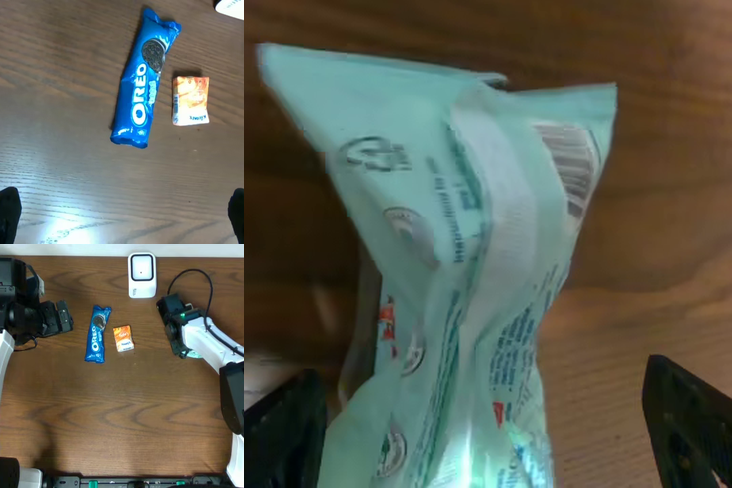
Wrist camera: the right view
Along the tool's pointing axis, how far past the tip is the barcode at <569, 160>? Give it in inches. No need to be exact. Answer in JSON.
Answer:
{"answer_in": 1}
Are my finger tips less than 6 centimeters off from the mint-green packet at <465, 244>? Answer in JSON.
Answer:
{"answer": true}
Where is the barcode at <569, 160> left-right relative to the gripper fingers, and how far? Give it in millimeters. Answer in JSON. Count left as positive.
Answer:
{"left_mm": -21}
